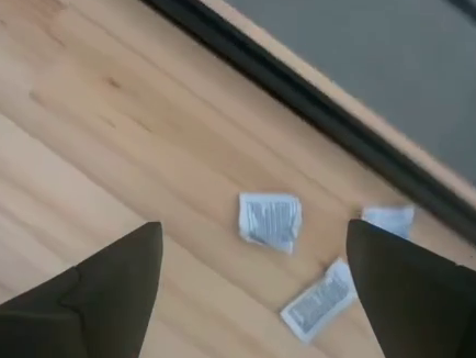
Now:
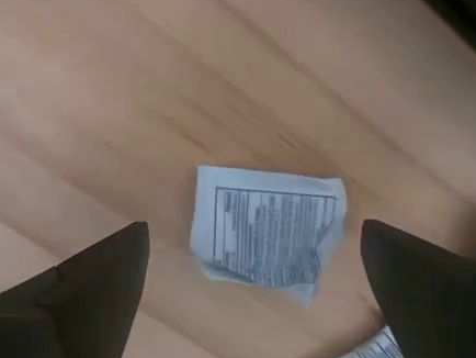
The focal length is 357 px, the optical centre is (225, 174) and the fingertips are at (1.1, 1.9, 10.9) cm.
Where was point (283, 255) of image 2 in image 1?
[278, 229]
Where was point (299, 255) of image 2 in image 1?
[284, 229]
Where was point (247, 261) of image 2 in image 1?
[263, 232]
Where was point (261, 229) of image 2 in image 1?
[268, 218]
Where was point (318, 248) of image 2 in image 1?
[292, 225]
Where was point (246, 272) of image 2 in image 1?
[263, 237]
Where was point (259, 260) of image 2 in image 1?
[268, 232]
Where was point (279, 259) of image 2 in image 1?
[276, 231]
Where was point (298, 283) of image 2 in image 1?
[285, 242]
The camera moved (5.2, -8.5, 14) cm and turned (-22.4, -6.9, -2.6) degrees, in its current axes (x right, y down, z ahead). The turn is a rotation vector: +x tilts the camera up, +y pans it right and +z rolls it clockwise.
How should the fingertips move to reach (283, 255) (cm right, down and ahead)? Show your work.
In image 1: (278, 229)
Lens distortion: small
Corrected for the turn = (278, 229) rotated by (22.4, 6.9, 2.6) degrees = (325, 90)
Shift in y = 90 - 255 = -165 px
Pixels from centre = 90 - 174 = -84 px
Depth = (focal length * move down - pixels from centre * move ahead) / shift = (357 * (-8.5) - (-84) * 14) / (-165) = (-3034.5 - (-1176)) / (-165) = -1858.5 / (-165) = 11.3 cm
Right of the camera = (x - centre x) * depth / focal length = (283 - 225) * 11.3 / 357 = 1.8 cm
Down from the camera = (y - centre y) * depth / focal length = (255 - 174) * 11.3 / 357 = 2.6 cm
From the fingertips = (right, down, depth) - fingertips = (1.8, 2.6, 11.3) - (1.1, 1.9, 10.9) = (0.7, 0.7, 0.4) cm
Would closing now pinch that exact spot? yes
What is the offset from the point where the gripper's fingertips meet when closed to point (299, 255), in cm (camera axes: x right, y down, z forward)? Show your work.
In image 1: (284, 229)
Lens distortion: small
Corrected for the turn = (284, 229) rotated by (22.4, 6.9, 2.6) degrees = (332, 91)
Shift in y = 91 - 255 = -164 px
Pixels from centre = 91 - 174 = -83 px
Depth = (focal length * move down - pixels from centre * move ahead) / shift = (357 * (-8.5) - (-83) * 14) / (-164) = (-3034.5 - (-1162)) / (-164) = -1872.5 / (-164) = 11.4 cm
Right of the camera = (x - centre x) * depth / focal length = (299 - 225) * 11.4 / 357 = 2.4 cm
Down from the camera = (y - centre y) * depth / focal length = (255 - 174) * 11.4 / 357 = 2.6 cm
From the fingertips = (right, down, depth) - fingertips = (2.4, 2.6, 11.4) - (1.1, 1.9, 10.9) = (1.3, 0.7, 0.5) cm
Would closing now pinch that exact spot? yes
